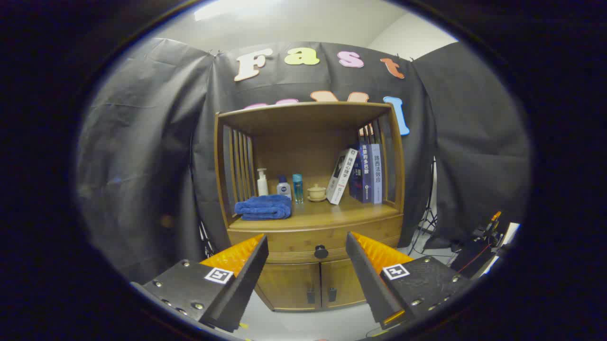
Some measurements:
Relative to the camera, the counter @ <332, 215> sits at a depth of 47.7 cm.
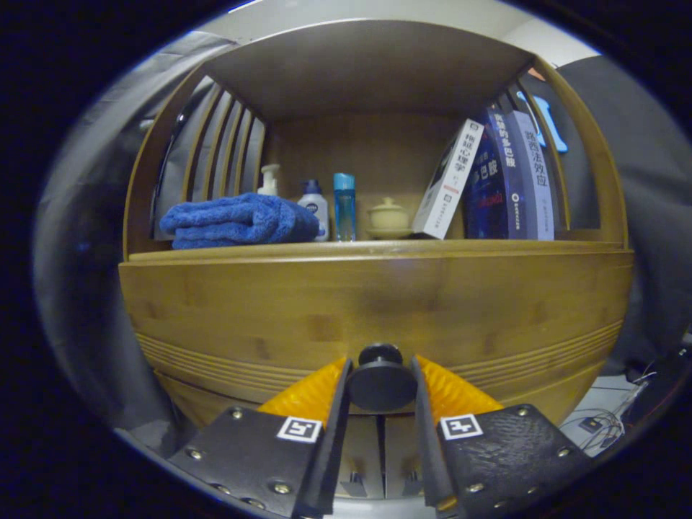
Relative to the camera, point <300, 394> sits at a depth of 9.9 cm.
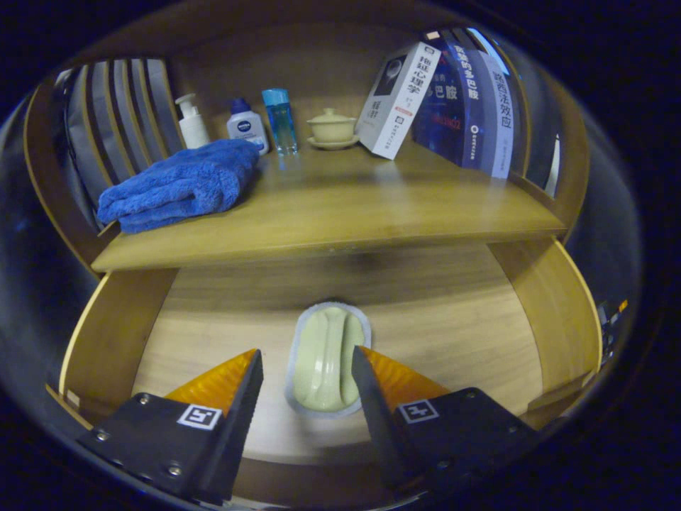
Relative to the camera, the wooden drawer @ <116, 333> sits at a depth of 15.3 cm.
